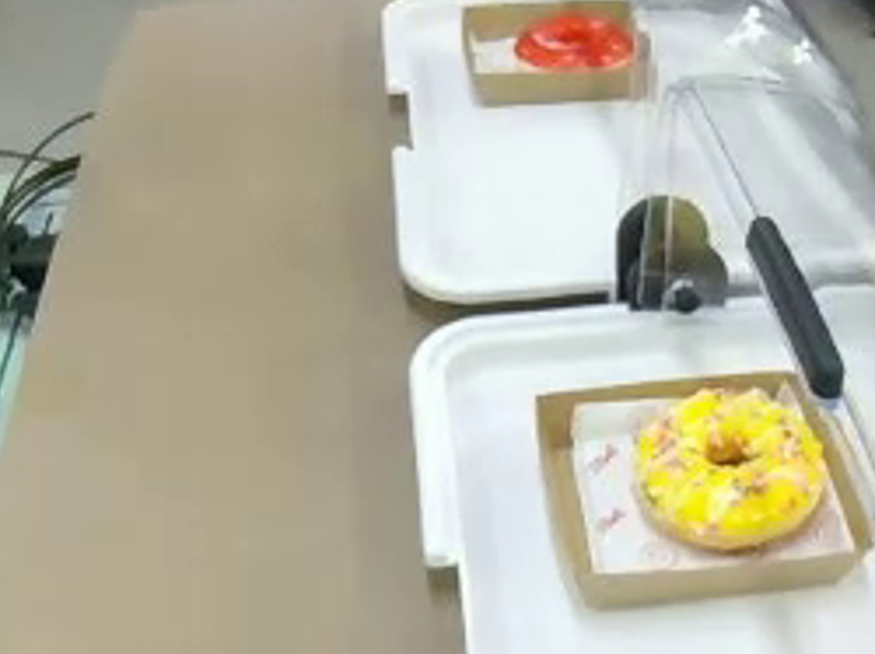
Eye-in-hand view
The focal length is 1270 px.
Would the NumPy slice img[:, img.shape[1] // 2:] include the yellow donut?
A: no B: yes
B
Looking at this photo directly, which side of the picture is the yellow donut on, right or left?
A: right B: left
A
